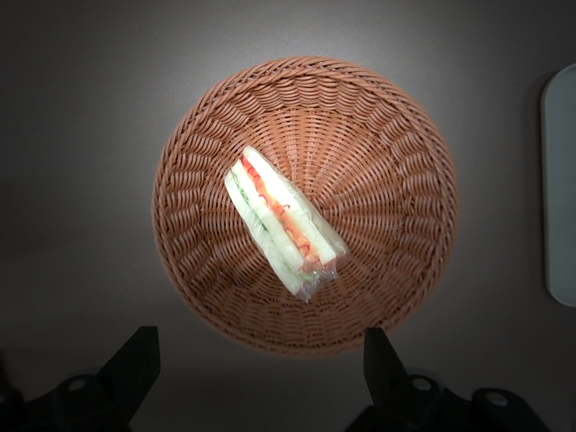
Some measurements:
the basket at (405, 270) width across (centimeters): 29
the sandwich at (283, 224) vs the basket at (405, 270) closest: sandwich
